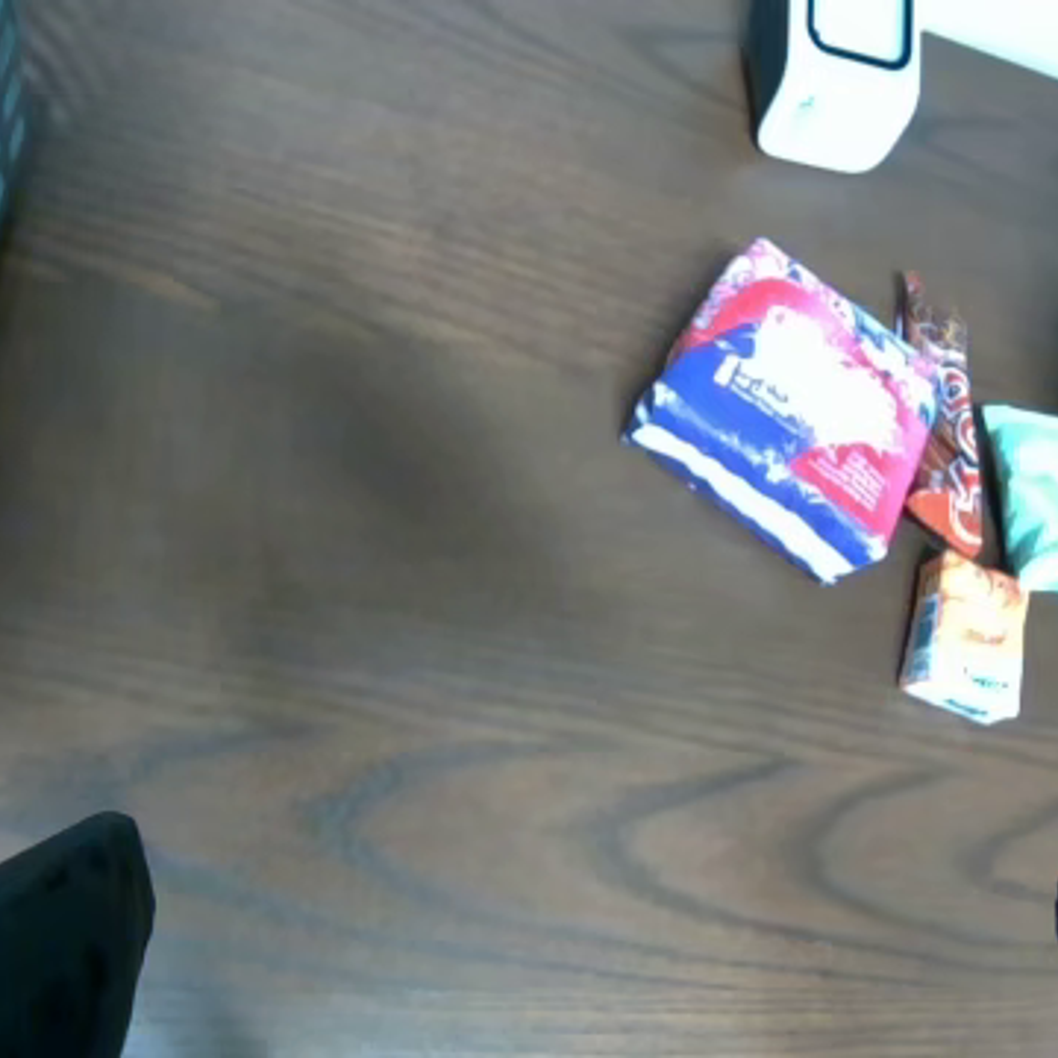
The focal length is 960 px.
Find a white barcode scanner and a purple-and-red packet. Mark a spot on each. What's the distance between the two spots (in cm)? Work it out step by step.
White barcode scanner: pixel (836, 48), depth ≈ 52.4 cm
Purple-and-red packet: pixel (789, 401), depth ≈ 46.4 cm
Gap in the image plane ≈ 20.7 cm
Depth gap = 52.4 - 46.4 = 6.0 cm
Total distance = √(gap in the image plane² + depth gap²) = √(20.7² + 6.0²) = 21.6 cm
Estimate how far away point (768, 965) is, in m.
0.41
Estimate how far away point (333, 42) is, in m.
0.49
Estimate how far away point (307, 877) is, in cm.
36.1
